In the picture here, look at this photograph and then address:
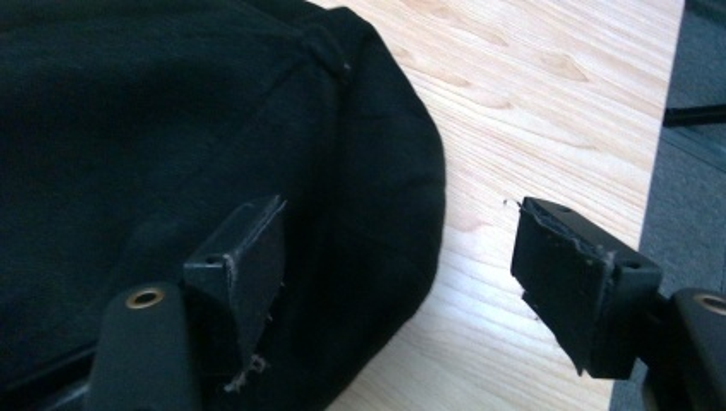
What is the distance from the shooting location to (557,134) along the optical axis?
0.869 feet

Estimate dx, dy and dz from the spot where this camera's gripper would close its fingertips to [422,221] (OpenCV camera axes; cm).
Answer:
(1.9, 0.1, 6.0)

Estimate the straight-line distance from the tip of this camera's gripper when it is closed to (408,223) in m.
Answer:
0.059

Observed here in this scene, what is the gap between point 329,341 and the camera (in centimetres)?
15.0

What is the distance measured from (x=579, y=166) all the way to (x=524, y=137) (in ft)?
0.138

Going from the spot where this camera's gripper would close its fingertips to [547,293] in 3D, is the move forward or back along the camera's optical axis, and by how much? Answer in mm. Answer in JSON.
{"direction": "back", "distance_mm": 28}

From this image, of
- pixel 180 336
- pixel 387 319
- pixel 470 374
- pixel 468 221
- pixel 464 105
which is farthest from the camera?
pixel 464 105

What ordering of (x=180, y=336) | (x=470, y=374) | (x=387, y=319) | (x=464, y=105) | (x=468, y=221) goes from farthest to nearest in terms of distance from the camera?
(x=464, y=105)
(x=468, y=221)
(x=470, y=374)
(x=387, y=319)
(x=180, y=336)

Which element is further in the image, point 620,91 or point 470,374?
point 620,91

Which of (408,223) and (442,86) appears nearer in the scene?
(408,223)

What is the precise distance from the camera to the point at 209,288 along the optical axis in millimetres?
66

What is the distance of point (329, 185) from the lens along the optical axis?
16.8 cm

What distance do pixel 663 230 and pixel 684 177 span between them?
8.33 inches

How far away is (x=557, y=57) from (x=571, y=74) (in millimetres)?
19

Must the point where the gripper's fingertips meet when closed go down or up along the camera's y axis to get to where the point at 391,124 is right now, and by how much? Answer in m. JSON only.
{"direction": "up", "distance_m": 0.048}

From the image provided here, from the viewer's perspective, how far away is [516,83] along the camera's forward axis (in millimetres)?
281

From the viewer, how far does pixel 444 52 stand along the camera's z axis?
28.3cm

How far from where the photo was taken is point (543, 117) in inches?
10.62

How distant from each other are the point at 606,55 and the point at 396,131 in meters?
0.241

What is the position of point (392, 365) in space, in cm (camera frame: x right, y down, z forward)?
(1.5, 8.0, 18.6)

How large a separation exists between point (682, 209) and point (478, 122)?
1102 mm

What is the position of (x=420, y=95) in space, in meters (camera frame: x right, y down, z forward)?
(0.041, -0.077, 0.261)

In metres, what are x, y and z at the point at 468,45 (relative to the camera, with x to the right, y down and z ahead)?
(0.083, -0.125, 0.290)

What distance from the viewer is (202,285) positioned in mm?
66

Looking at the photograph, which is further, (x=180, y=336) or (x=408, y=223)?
(x=408, y=223)

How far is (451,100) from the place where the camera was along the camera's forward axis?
26.4cm

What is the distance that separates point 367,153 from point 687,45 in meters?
1.684
